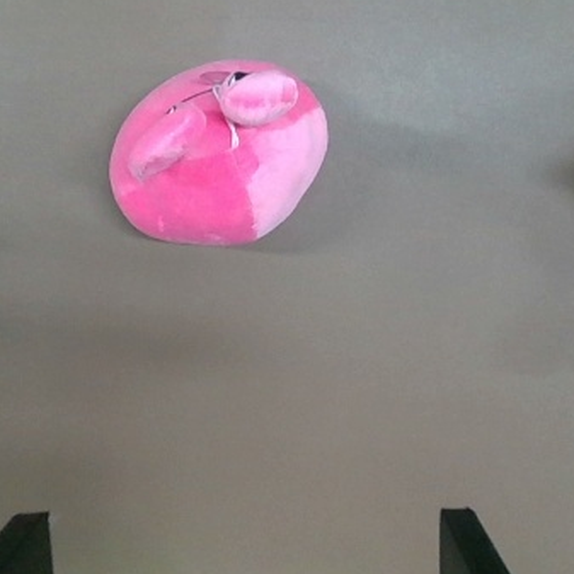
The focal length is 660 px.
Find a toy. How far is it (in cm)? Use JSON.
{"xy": [220, 150], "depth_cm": 47.5}
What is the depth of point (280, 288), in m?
0.659
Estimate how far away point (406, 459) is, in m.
0.694
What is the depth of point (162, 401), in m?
0.680
